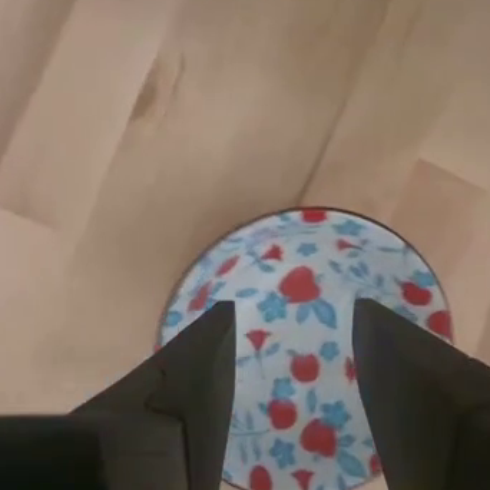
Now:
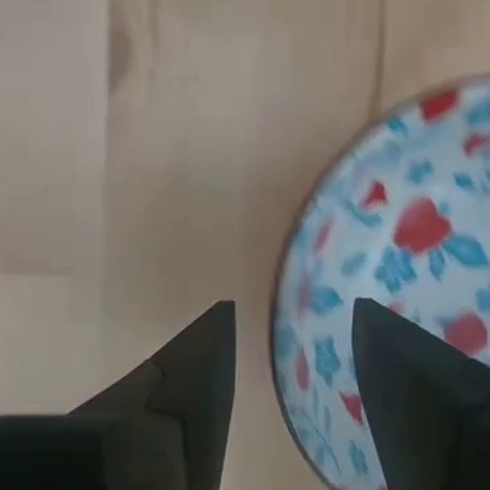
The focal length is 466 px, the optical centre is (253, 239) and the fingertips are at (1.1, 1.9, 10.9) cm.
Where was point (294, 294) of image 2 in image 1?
[189, 295]
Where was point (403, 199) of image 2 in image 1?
[292, 263]
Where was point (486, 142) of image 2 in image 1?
[350, 247]
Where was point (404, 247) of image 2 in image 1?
[284, 295]
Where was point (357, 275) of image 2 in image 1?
[245, 301]
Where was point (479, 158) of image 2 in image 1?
[345, 255]
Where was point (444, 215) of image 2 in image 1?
[318, 283]
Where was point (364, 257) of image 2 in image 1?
[255, 291]
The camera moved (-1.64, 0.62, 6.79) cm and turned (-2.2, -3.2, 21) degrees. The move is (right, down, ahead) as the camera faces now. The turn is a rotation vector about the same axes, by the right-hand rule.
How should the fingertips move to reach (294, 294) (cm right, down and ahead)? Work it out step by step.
Match in image 1: (189, 295)
Lens distortion: small
With the camera's turn undone = (189, 295) rotated by (2.2, 3.2, -21) degrees = (236, 291)
Parallax in x = 236 - 294 = -58 px
Pixels from centre = 236 - 253 = -17 px
Depth = (focal length * move right - pixels from centre * move ahead) / parallax = (466 * (-1.64) - (-17) * 6.79) / (-58) = (-764.24 - (-115.43)) / (-58) = -648.81 / (-58) = 11.2 cm
Right of the camera = (x - centre x) * depth / focal length = (294 - 253) * 11.2 / 466 = 1.0 cm
Down from the camera = (y - centre y) * depth / focal length = (294 - 239) * 11.2 / 466 = 1.3 cm
Offset = (right, down, depth) - fingertips = (1.0, 1.3, 11.2) - (1.1, 1.9, 10.9) = (-0.1, -0.6, 0.3) cm
Is that point where the fingertips would close? yes
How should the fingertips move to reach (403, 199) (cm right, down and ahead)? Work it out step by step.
Match in image 1: (292, 263)
Lens distortion: small
With the camera's turn undone = (292, 263) rotated by (2.2, 3.2, -21) degrees = (321, 225)
Parallax in x = 321 - 403 = -82 px
Pixels from centre = 321 - 253 = 68 px
Depth = (focal length * move right - pixels from centre * move ahead) / parallax = (466 * (-1.64) - 68 * 6.79) / (-82) = (-764.24 - 461.72) / (-82) = -1225.96 / (-82) = 15.0 cm
Right of the camera = (x - centre x) * depth / focal length = (403 - 253) * 15.0 / 466 = 4.8 cm
Down from the camera = (y - centre y) * depth / focal length = (199 - 239) * 15.0 / 466 = -1.3 cm
Offset = (right, down, depth) - fingertips = (4.8, -1.3, 15.0) - (1.1, 1.9, 10.9) = (3.7, -3.2, 4.1) cm
Is that point where the fingertips would close? no
